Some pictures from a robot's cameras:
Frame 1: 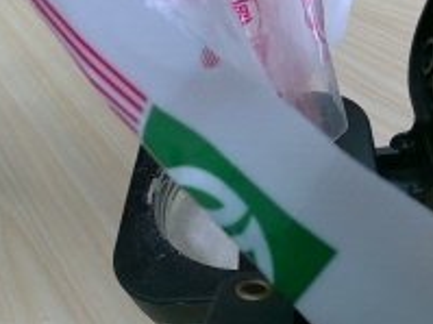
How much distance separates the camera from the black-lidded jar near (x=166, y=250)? About 127 mm.
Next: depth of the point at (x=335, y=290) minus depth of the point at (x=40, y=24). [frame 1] About -334 mm.
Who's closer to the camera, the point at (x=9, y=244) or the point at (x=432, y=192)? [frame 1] The point at (x=432, y=192).
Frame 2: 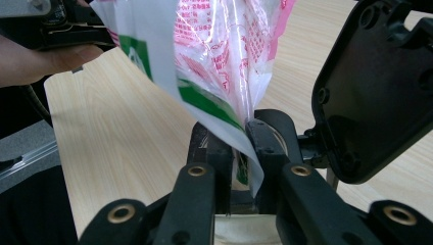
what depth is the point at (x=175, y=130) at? About 285 mm.
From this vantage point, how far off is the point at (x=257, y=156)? About 83 mm.
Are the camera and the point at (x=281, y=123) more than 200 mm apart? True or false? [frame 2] False.
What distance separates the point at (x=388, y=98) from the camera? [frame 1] About 263 mm.
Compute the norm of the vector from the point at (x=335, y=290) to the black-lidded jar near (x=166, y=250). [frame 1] About 73 mm.
